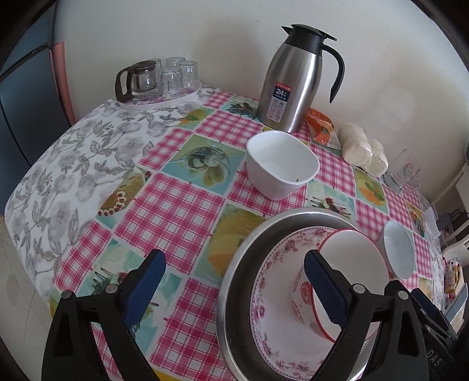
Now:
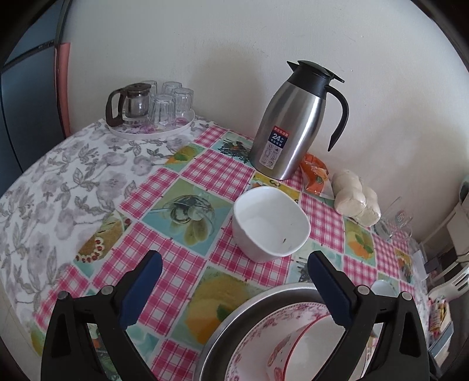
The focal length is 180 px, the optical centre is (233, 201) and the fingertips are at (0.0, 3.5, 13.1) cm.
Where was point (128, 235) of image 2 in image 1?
[149, 185]
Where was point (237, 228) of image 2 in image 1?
[252, 168]
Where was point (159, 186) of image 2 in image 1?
[175, 143]
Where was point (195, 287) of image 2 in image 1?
[216, 224]
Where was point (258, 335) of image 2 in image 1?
[280, 259]
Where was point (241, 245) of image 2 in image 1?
[256, 185]
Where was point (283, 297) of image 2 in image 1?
[299, 222]
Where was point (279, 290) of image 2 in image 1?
[294, 213]
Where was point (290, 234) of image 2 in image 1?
[301, 173]
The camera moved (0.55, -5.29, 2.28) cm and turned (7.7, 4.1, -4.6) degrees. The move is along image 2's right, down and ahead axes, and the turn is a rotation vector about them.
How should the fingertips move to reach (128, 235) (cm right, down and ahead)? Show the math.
In image 1: (149, 185)
Lens distortion: too large to triangulate
Depth ≈ 23.1 cm
Right of the camera ≈ -15.6 cm
Down from the camera ≈ 5.1 cm
Offset = (right, down, depth) - fingertips = (-15.6, 5.1, 23.1) - (0.0, 3.5, 13.1) = (-15.6, 1.6, 10.0) cm
Between the fingers? no
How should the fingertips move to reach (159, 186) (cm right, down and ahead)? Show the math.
In image 1: (175, 143)
Lens distortion: too large to triangulate
Depth ≈ 30.7 cm
Right of the camera ≈ -13.5 cm
Down from the camera ≈ -2.7 cm
Offset = (right, down, depth) - fingertips = (-13.5, -2.7, 30.7) - (0.0, 3.5, 13.1) = (-13.5, -6.2, 17.6) cm
Between the fingers? no
